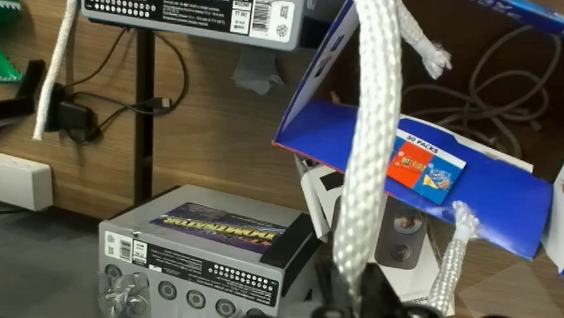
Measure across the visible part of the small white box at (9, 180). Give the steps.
Real size ≈ 8.1 cm
Edges: (4, 201), (16, 156)
Size in the image = √((16 - 4)² + (201 - 156)²) = 47 px
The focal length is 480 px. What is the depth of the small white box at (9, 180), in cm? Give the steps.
Depth = focal length · real size / size in the image = 480 · 8.1 / 47 = 82.7 cm
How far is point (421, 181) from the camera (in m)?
0.408
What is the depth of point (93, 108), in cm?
76.2
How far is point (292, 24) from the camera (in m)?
0.413
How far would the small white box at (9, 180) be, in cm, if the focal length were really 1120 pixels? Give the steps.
Depth = focal length · real size / size in the image = 1120 · 8.1 / 47 = 193.0 cm
